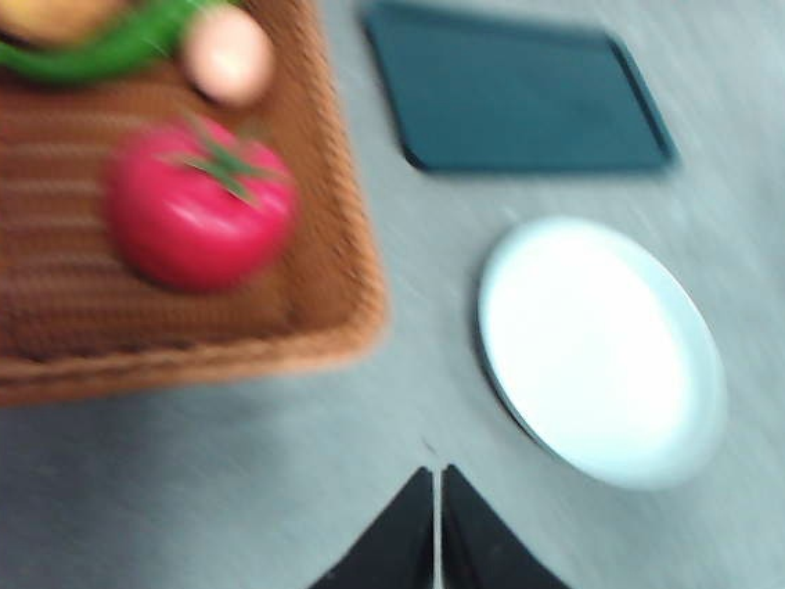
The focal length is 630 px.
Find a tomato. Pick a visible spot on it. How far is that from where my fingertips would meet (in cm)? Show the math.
Where the fingertips would meet: at (443, 484), depth ≈ 12.3 cm
Tomato: at (197, 204), depth ≈ 26.7 cm
Ahead = object depth - fingertip depth = 26.7 - 12.3 = 14.4 cm
Right of the fingertips ≈ -10.3 cm
Down from the fingertips ≈ -8.4 cm
Total distance = √(ahead² + right² + down²) = √(14.4² + (-10.3)² + (-8.4)²) = 19.6 cm
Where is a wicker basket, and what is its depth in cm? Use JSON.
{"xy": [348, 277], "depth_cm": 31.2}
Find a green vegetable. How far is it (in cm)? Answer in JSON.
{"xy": [108, 50], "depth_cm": 33.5}
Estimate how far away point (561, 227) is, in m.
0.448
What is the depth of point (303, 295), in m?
0.333
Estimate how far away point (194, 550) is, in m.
0.285
